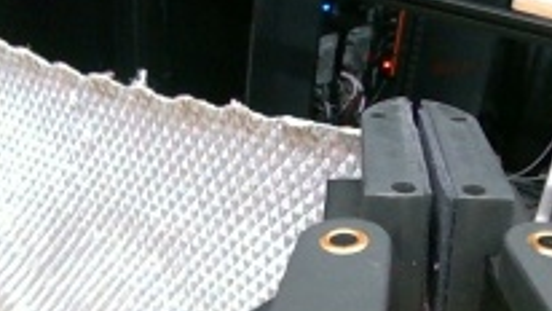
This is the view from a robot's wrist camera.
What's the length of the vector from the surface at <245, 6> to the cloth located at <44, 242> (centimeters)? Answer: 138.1 centimeters
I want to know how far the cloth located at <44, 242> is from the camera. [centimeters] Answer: 18.7 centimeters
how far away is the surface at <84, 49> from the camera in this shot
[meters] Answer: 1.525 meters
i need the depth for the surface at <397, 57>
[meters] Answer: 2.032 meters
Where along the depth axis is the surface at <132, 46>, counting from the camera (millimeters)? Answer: 1531 millimeters
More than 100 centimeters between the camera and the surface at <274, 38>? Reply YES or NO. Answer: YES
